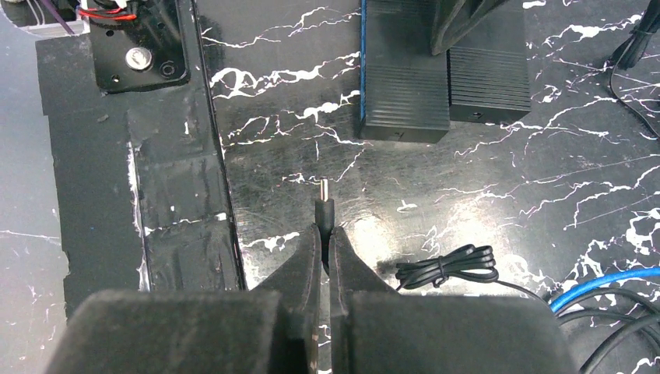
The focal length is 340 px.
(1) How much distance separates the camera from the surface at 310,249? [centimetres] Answer in JSON.
Solution: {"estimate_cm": 11.2}
(2) Estimate the camera's range to the surface at 205,176. [centimetres] Answer in JSON.
Solution: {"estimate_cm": 26.1}
(3) Length of the straight line joining the surface at 205,176 and the surface at 293,75? [centimetres] Answer in JSON.
Solution: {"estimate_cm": 10.9}
(4) Quick one: depth of the surface at 225,118? [centimetres] Answer in JSON.
Solution: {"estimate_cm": 26.8}
